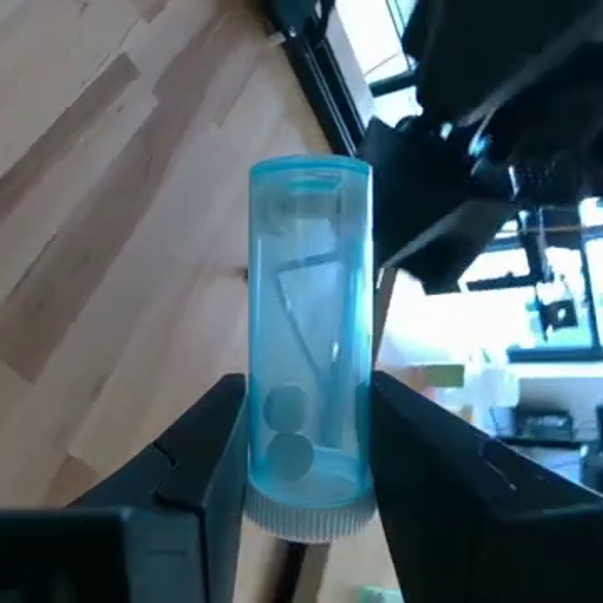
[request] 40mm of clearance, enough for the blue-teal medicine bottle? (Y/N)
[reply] Y
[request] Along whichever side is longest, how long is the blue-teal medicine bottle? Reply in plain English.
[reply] 66mm.
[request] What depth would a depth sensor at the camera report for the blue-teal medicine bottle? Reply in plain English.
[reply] It's about 95mm away.
